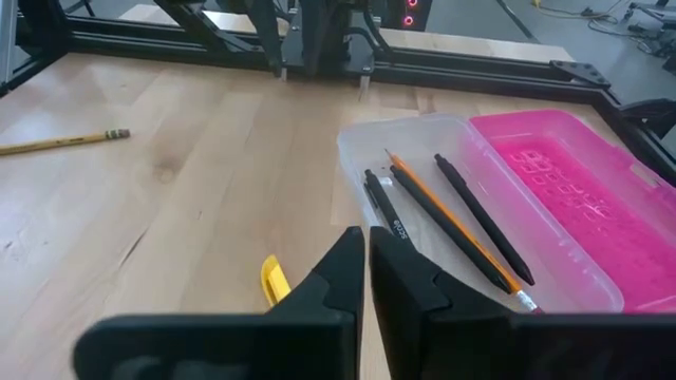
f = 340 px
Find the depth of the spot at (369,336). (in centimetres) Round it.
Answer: 22 cm from the camera.
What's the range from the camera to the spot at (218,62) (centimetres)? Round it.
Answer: Depth: 45 cm.
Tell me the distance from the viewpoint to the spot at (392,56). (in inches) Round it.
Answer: Somewhere near 18 in.
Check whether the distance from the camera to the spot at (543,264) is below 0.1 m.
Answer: No.
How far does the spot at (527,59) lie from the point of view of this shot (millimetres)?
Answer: Close to 529 mm.
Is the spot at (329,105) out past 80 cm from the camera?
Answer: No.
